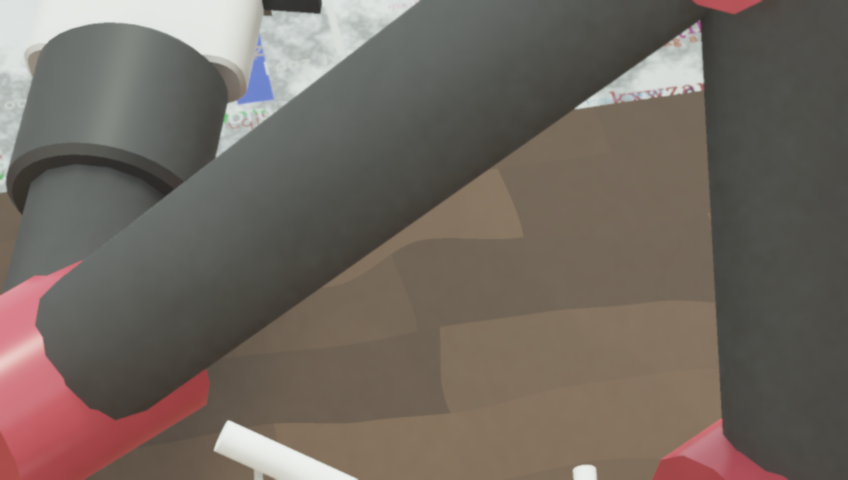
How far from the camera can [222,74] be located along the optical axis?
1.05 m

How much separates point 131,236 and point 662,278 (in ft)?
0.99

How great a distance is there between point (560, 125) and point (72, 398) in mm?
338

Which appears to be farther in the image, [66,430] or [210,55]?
[210,55]

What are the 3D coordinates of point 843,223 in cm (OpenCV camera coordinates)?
(12.4, -0.5, 84.6)

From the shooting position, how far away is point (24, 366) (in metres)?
0.95

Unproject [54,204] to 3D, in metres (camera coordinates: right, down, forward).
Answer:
(-0.128, -0.012, 0.996)

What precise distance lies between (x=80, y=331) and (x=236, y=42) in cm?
15.4

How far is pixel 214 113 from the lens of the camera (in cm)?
103.4

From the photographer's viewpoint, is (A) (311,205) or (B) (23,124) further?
(B) (23,124)

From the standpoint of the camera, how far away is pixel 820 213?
2.760 ft

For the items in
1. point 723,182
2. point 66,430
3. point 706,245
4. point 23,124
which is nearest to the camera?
point 723,182

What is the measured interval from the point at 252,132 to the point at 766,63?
178 millimetres

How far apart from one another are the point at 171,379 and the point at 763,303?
0.666 feet

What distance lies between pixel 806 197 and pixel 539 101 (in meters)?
0.08

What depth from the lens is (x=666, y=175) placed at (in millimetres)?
1202

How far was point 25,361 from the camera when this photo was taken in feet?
3.11

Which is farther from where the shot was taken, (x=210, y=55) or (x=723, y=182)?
(x=210, y=55)

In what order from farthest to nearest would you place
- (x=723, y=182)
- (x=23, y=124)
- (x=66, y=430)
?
1. (x=23, y=124)
2. (x=66, y=430)
3. (x=723, y=182)

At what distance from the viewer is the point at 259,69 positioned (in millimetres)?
2605

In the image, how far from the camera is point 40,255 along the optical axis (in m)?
0.98

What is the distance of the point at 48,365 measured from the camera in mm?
951

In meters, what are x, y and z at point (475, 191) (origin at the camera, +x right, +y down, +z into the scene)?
(0.022, -0.020, 1.198)
